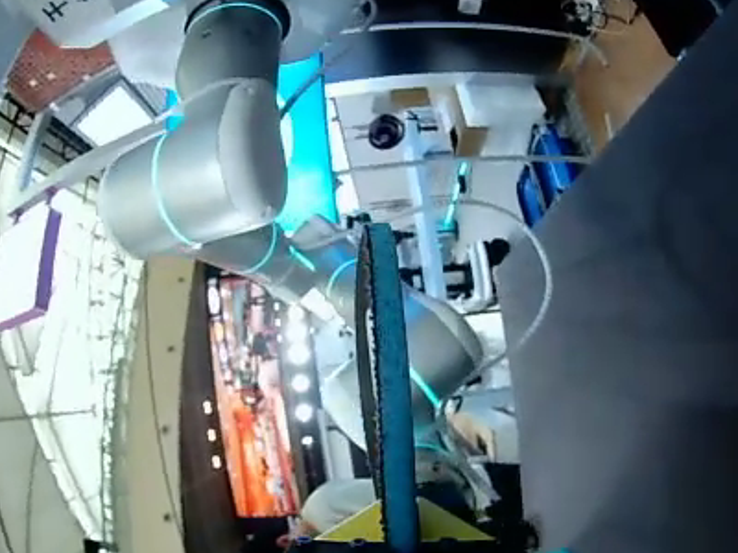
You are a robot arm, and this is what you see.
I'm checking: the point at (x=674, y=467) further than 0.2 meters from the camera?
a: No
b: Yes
b
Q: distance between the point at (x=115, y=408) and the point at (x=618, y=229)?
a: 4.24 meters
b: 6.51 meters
b
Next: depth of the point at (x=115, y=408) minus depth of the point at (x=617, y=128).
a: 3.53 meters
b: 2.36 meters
a
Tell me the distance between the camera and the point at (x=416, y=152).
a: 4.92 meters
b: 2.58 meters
b
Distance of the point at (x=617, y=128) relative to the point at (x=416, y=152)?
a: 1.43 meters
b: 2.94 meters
a
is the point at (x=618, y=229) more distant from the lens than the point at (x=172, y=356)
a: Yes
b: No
b
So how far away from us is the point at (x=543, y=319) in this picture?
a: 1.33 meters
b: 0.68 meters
b
